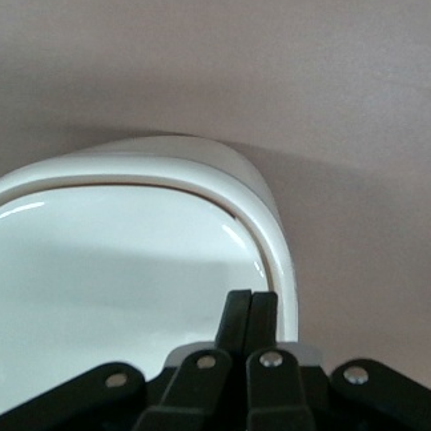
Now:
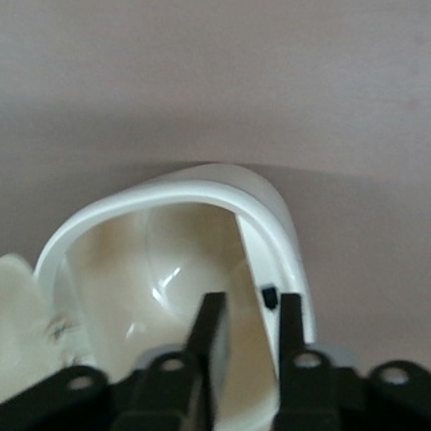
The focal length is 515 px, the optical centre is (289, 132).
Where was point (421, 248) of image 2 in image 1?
[422, 258]
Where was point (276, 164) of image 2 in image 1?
[267, 144]
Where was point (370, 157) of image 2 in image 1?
[378, 149]
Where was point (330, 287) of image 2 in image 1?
[314, 294]
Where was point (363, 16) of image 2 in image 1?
out of view
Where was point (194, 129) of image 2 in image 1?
[174, 92]
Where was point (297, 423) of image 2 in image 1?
on the gripper
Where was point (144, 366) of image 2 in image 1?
on the gripper
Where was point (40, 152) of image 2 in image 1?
out of view
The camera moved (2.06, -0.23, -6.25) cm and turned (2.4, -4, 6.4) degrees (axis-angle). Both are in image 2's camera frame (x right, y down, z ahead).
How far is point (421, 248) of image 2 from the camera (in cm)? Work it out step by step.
Same point in image 1: (422, 258)
Lens distortion: small
Corrected for the turn = (422, 258) rotated by (-2.4, 4, -6.4) degrees = (478, 266)
Parallax in x = 478 − 421 = 57 px
Pixels from centre = 478 − 289 = 189 px
Depth = (focal length × move right − pixels from centre × move ahead) ÷ parallax = (515 × 2.06 − 189 × (-6.25)) ÷ 57 = (1060.9 − (-1181.25)) ÷ 57 = 2242.15 ÷ 57 = 39.3 cm
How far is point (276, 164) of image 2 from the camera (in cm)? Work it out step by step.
Same point in image 1: (267, 144)
Lens distortion: small
Corrected for the turn = (267, 144) rotated by (-2.4, 4, -6.4) degrees = (306, 166)
Parallax in x = 306 − 276 = 30 px
Pixels from centre = 306 − 289 = 17 px
Depth = (focal length × move right − pixels from centre × move ahead) ÷ parallax = (515 × 2.06 − 17 × (-6.25)) ÷ 30 = (1060.9 − (-106.25)) ÷ 30 = 1167.15 ÷ 30 = 38.9 cm
